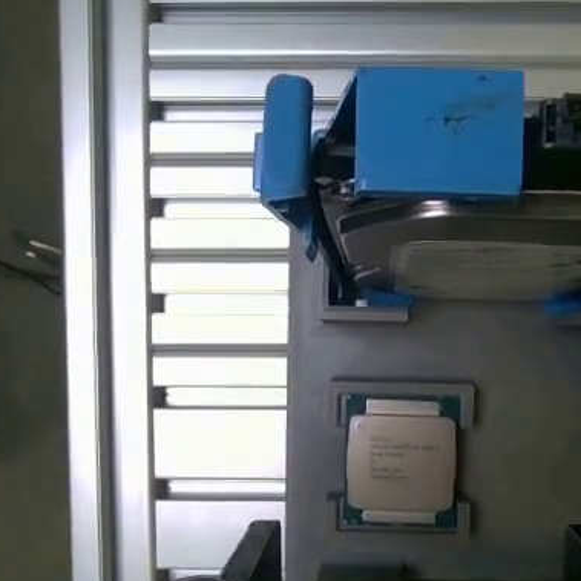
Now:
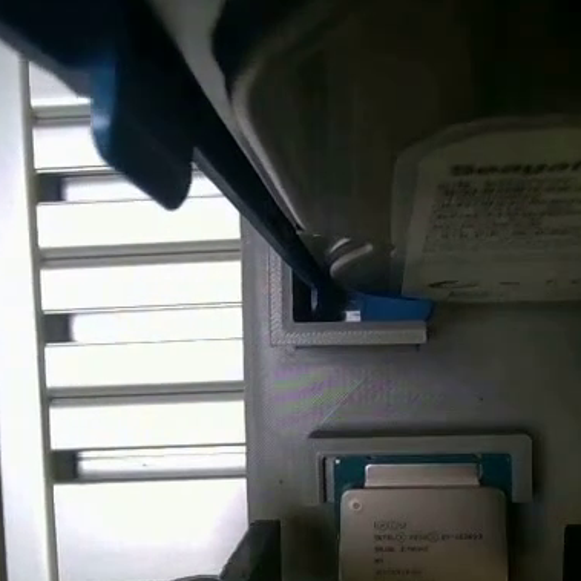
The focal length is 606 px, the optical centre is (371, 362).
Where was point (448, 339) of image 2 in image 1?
[422, 320]
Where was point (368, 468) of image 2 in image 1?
[368, 402]
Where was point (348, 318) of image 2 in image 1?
[358, 304]
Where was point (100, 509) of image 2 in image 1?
[184, 427]
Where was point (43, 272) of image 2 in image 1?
[153, 264]
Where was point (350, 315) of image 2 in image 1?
[360, 302]
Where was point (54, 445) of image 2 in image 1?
[155, 383]
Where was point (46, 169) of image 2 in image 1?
[157, 195]
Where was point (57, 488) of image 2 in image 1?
[156, 413]
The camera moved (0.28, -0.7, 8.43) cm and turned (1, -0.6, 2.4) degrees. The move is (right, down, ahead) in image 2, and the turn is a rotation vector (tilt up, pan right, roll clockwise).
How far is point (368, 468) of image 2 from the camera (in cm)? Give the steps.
Same point in image 1: (368, 402)
Lens distortion: small
Corrected for the turn = (368, 402) rotated by (-1, 0.6, -2.4) degrees = (376, 413)
Parallax in y = 413 − 468 = -55 px
Pixels from centre = 413 − 362 = 51 px
Depth = (focal length × move down − pixels from centre × move ahead) / parallax = (606 × (-0.7) − 51 × 8.43) / (-55) = (-424.2 − 429.93) / (-55) = -854.13 / (-55) = 15.5 cm
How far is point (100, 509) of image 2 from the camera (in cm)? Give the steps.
Same point in image 1: (184, 427)
Lens distortion: small
Corrected for the turn = (184, 427) rotated by (-1, 0.6, -2.4) degrees = (194, 445)
Parallax in x = 194 − 100 = 94 px
Pixels from centre = 194 − 371 = -177 px
Depth = (focal length × move right − pixels from centre × move ahead) / parallax = (606 × 0.28 − (-177) × 8.43) / 94 = (169.68 − (-1492.11)) / 94 = 1661.79 / 94 = 17.7 cm
